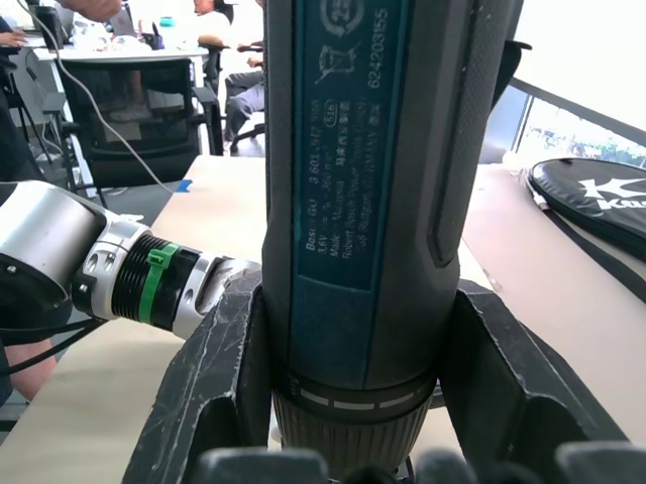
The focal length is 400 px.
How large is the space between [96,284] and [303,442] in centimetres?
21.3

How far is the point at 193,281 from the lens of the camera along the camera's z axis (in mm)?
247

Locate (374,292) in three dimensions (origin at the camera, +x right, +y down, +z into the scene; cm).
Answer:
(0.8, 0.9, 6.4)

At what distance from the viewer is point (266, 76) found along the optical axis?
6.1 centimetres

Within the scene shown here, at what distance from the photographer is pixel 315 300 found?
6.7cm

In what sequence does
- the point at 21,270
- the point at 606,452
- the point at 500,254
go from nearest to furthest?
1. the point at 606,452
2. the point at 21,270
3. the point at 500,254

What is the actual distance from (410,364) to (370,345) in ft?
0.034

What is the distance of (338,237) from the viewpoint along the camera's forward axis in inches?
2.42

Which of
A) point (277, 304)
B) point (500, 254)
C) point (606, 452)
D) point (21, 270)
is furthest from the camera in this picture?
point (500, 254)

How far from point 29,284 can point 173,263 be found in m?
0.082

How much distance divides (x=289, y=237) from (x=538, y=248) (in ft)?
1.671

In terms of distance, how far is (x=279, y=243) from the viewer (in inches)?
2.62

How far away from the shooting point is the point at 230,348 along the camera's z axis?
0.062 metres

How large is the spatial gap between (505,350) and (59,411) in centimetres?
31.6

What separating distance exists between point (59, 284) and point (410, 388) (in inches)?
9.56

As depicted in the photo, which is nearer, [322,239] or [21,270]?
[322,239]

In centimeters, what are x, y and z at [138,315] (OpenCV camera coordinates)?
(-11.8, 5.2, 25.1)

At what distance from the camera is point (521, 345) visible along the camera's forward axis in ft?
0.208

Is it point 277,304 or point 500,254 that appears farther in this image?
point 500,254

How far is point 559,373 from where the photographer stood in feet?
0.197

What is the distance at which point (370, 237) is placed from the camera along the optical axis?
6.0 cm

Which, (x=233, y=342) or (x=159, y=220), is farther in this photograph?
(x=159, y=220)

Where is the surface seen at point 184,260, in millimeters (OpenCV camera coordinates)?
(-90, 17, 254)
